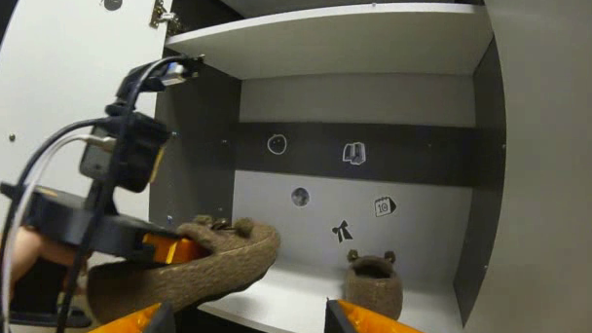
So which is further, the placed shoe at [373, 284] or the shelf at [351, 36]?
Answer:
The shelf.
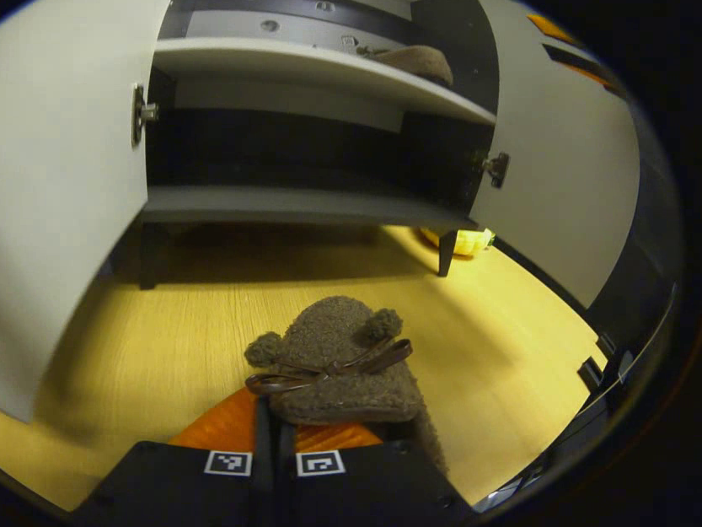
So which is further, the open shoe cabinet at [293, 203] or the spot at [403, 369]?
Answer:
The open shoe cabinet at [293, 203].
